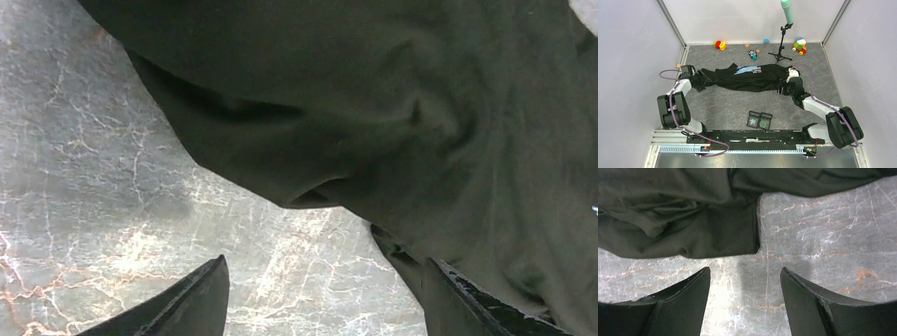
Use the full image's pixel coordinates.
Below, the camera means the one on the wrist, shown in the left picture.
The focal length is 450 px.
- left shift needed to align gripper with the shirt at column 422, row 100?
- no
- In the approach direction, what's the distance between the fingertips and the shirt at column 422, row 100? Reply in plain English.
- The gripper's remaining advance to be level with the shirt at column 422, row 100 is 6 cm.
